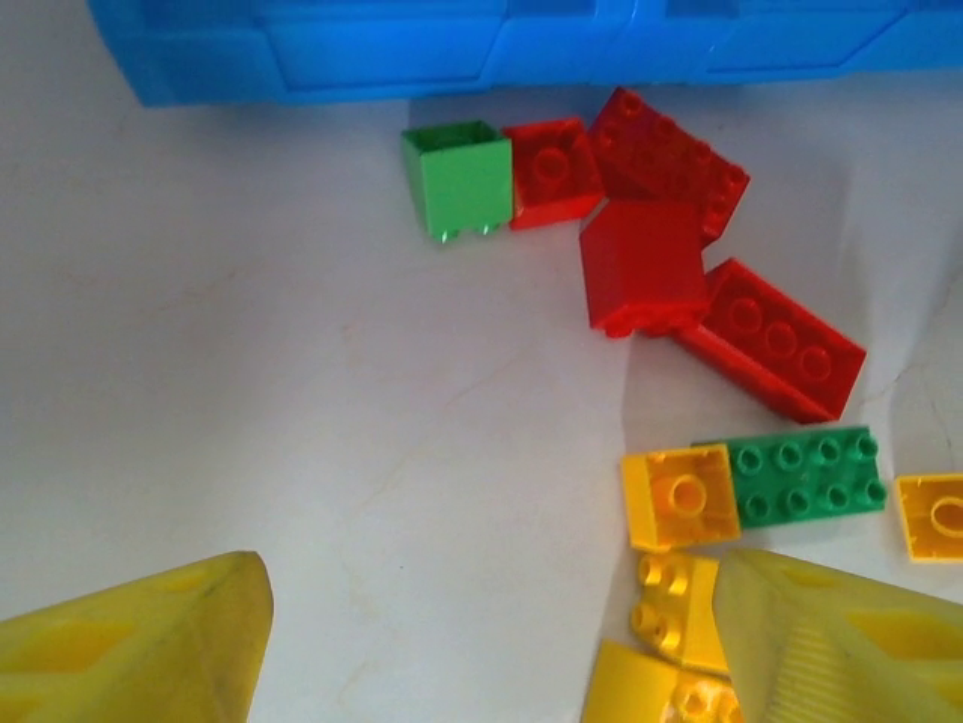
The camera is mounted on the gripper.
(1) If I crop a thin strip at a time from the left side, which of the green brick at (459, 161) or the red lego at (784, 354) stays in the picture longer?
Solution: the red lego
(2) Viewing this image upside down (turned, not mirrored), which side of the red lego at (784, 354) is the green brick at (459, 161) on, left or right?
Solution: right
